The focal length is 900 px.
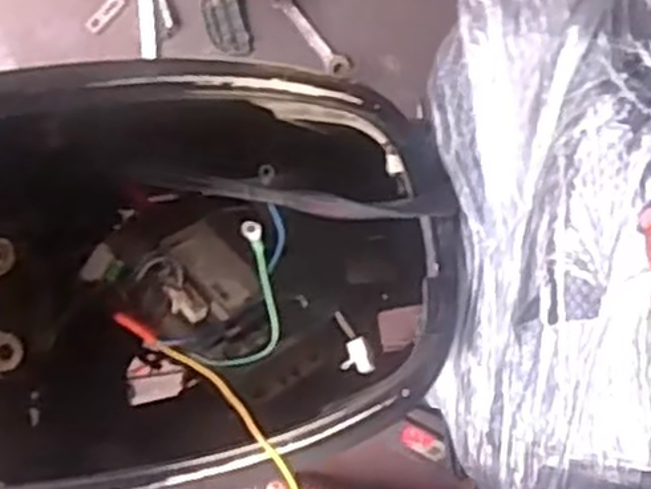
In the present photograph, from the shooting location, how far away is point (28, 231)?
25.40 inches

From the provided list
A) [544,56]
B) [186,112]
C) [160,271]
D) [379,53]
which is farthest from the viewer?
[379,53]

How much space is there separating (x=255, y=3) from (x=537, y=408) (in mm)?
884

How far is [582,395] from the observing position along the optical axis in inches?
21.69

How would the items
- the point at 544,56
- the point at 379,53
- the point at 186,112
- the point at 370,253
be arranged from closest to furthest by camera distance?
the point at 544,56 → the point at 186,112 → the point at 370,253 → the point at 379,53

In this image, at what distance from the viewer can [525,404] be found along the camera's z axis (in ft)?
1.895

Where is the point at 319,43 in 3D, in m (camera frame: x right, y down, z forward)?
(-0.007, -0.288, 1.286)

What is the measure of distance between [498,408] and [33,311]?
12.86 inches

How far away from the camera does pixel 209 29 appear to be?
4.328 ft

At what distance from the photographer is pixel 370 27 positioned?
4.226 feet

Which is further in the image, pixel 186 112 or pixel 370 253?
pixel 370 253

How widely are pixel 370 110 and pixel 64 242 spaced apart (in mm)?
250

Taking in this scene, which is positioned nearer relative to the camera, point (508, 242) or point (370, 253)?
point (508, 242)

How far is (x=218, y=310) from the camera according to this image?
0.648 metres

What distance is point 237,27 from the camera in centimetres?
130.7

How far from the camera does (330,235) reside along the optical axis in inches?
31.79

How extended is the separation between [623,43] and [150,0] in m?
0.948

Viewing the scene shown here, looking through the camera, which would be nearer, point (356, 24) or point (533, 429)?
point (533, 429)

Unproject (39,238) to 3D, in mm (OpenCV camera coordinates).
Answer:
(-194, -6, 658)

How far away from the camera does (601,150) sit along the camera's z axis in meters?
0.530

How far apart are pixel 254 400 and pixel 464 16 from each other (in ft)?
0.983

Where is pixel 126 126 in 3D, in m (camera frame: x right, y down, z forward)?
(-0.149, -0.091, 0.715)

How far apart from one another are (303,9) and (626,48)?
0.820 m
